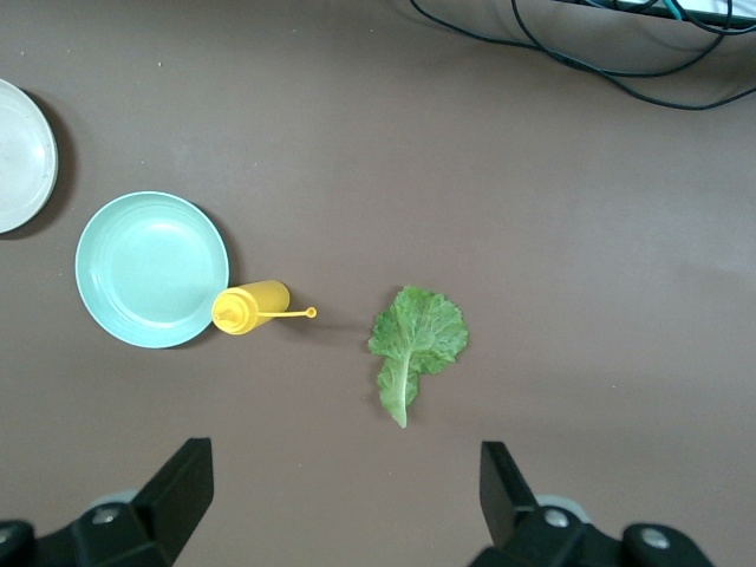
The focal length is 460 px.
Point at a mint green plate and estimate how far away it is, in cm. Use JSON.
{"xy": [150, 271], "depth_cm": 59.2}
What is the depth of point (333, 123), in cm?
57.8
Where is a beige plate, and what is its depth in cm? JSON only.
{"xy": [18, 155], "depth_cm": 57.6}
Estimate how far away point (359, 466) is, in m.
0.614
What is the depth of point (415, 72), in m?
0.570
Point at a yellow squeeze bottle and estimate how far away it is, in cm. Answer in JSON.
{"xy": [252, 306], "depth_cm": 45.4}
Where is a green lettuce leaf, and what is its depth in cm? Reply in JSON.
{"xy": [416, 337], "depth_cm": 57.7}
